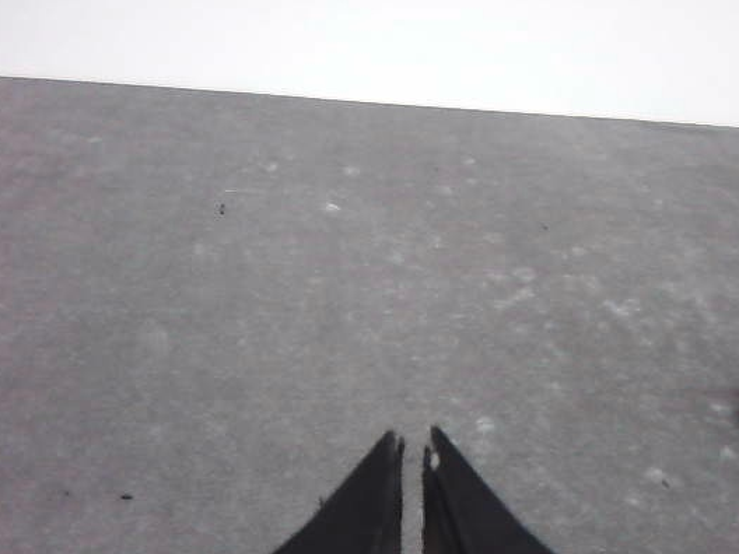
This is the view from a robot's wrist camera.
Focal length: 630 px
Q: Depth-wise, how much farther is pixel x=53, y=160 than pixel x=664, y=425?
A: 21.1 cm
